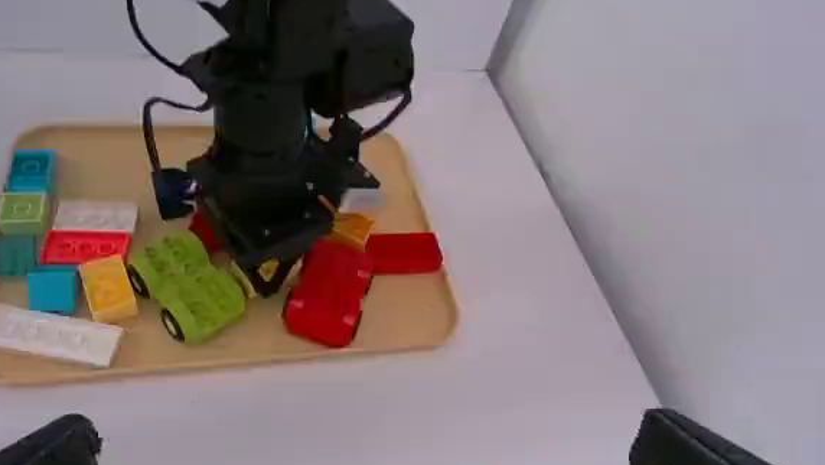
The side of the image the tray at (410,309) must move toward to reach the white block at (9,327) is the left.
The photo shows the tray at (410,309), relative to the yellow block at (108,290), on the right.
